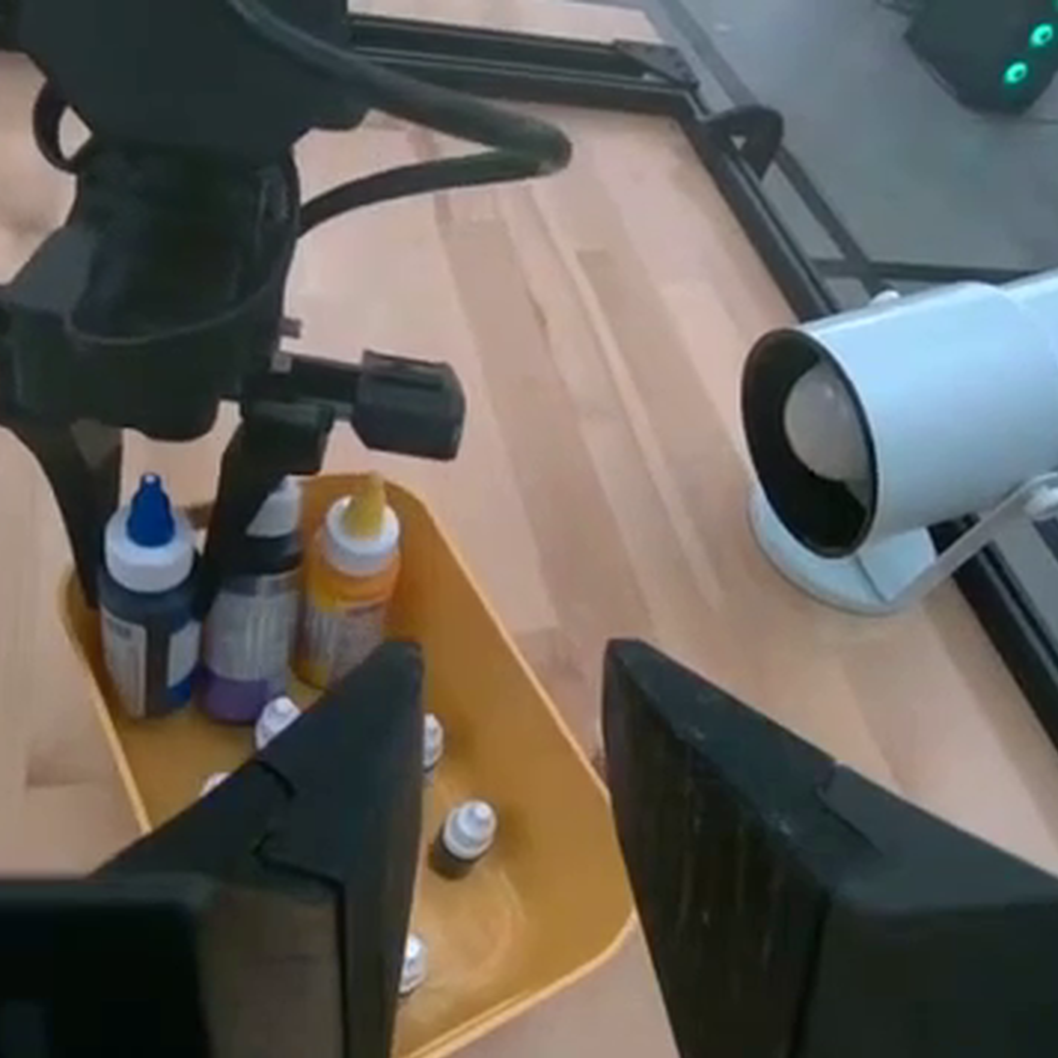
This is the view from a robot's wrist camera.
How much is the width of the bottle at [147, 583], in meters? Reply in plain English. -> A grasp on the bottle at [147, 583] requires a jaw opening of about 0.031 m.
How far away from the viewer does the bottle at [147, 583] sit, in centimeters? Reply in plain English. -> Measured from the camera, the bottle at [147, 583] is 31.1 cm away.
